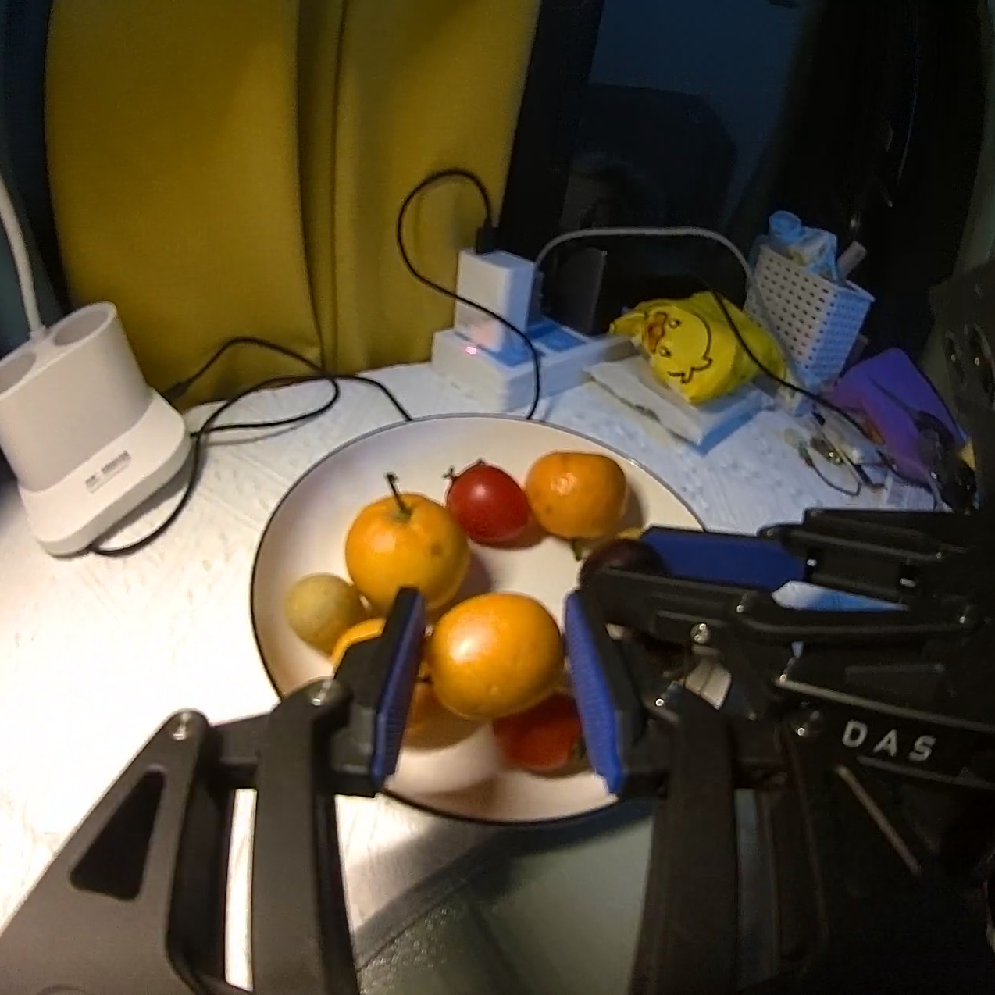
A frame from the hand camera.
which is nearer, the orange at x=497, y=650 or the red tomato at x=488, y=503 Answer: the orange
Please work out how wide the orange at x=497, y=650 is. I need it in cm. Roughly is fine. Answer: ~3 centimetres
